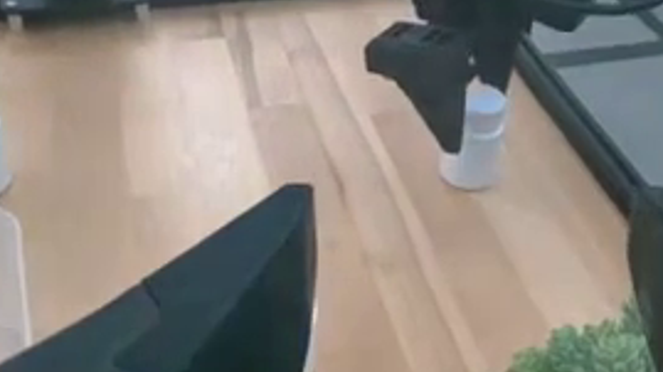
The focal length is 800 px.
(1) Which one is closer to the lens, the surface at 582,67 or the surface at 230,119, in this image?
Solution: the surface at 230,119
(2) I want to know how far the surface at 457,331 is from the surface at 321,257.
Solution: 101 mm
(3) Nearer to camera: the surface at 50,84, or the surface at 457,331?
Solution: the surface at 457,331
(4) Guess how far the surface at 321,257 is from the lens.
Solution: 531 mm
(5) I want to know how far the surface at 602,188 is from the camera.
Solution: 589 mm
